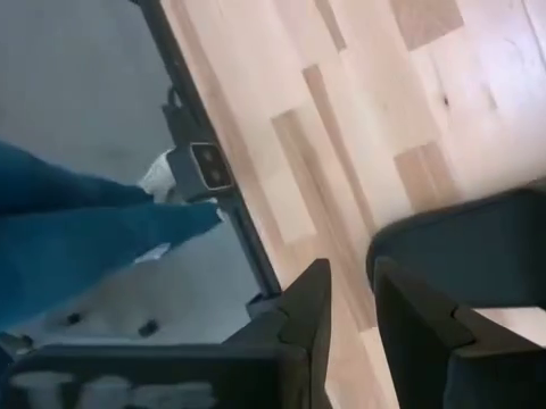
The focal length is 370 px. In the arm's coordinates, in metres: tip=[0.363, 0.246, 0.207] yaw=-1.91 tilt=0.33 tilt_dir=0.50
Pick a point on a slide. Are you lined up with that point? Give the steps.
Slide: at (545, 238)
Spot straight below the gripper: (395, 194)
Error right in the image ≈ 0.108 m
Error up in the image ≈ -0.023 m
Image right, in the arm's axes = (cos(yaw), sin(yaw)) = (cos(-1.91), sin(-1.91)) = (-0.333, -0.943)
Image up, in the arm's axes = (-sin(yaw), cos(yaw)) = (0.943, -0.333)
Move = error right × image right + error up × image up = 0.108 × (-0.333, -0.943) + (-0.023) × (0.943, -0.333) = (-0.058, -0.094) m
Target = tip + move = (0.363, 0.246) + (-0.058, -0.094) = (0.305, 0.152) m
Distance to move = √((-0.058)² + (-0.094)²) = 0.110 m
Lined up (within 0.02 m)? 0.110 ≥ 0.02, so no
